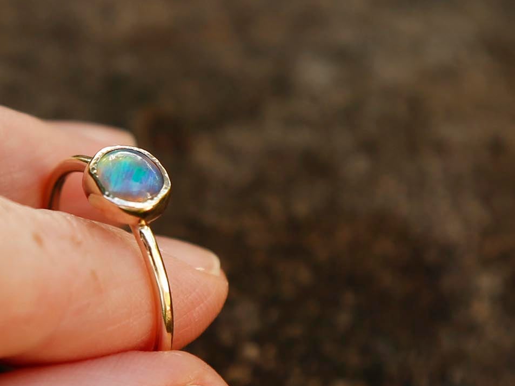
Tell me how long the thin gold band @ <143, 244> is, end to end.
2.0 cm
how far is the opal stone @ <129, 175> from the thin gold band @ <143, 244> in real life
0.7 cm
